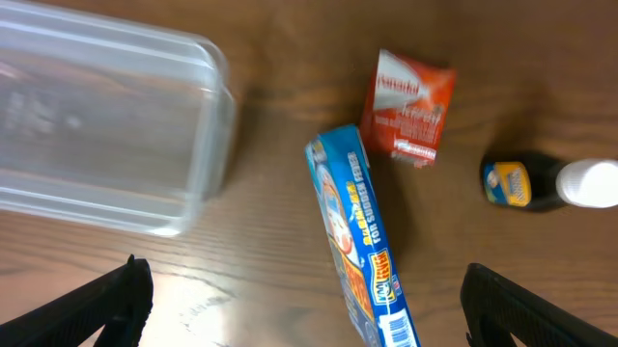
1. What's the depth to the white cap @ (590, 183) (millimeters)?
194 millimeters
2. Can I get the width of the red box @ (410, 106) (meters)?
0.070 meters
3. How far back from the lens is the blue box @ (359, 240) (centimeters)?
19.8 centimeters
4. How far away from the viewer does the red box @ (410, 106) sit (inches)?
10.5 inches
